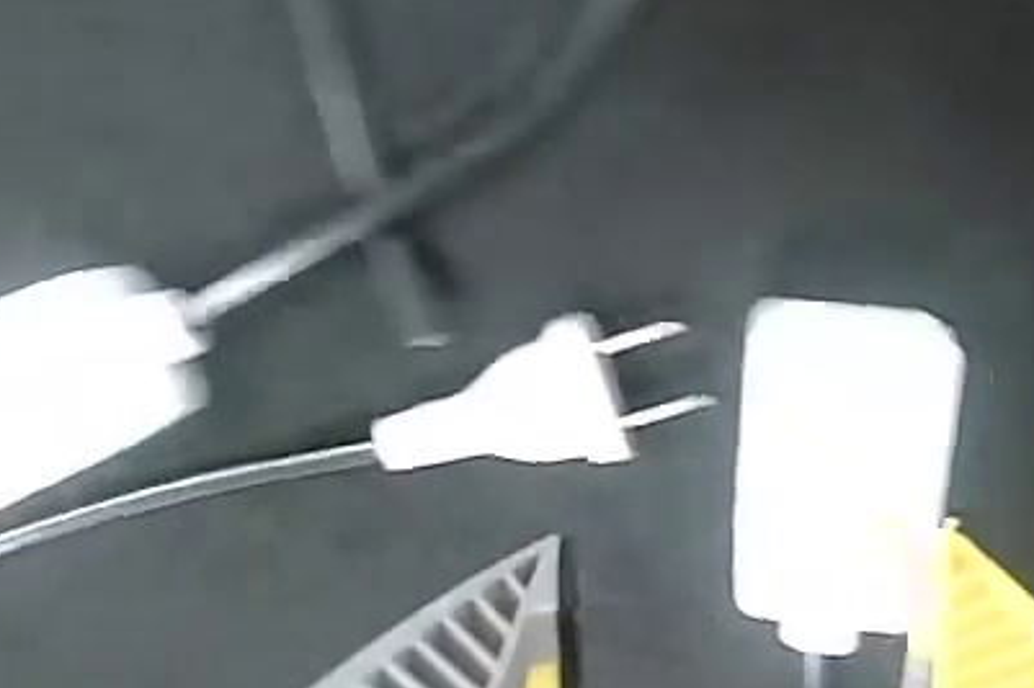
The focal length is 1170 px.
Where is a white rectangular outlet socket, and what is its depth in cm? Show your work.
Pixel: (847, 462)
Edge pixels: (736, 471), (947, 487)
Size in pixels = sqrt((947 - 736)**2 + (487 - 471)**2) = 212 px
True size ~ 3.2 cm
Distance from the camera = focal length * true size / size in pixels = 1170 * 3.2 / 212 = 17.7 cm
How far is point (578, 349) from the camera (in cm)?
18.3
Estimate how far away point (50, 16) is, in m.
0.19
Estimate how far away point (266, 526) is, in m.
0.21
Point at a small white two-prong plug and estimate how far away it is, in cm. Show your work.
Pixel: (537, 408)
Edge pixels: (527, 344), (530, 463)
Size in pixels = sqrt((530 - 527)**2 + (463 - 344)**2) = 119 px
True size ~ 1.9 cm
Distance from the camera = focal length * true size / size in pixels = 1170 * 1.9 / 119 = 18.7 cm
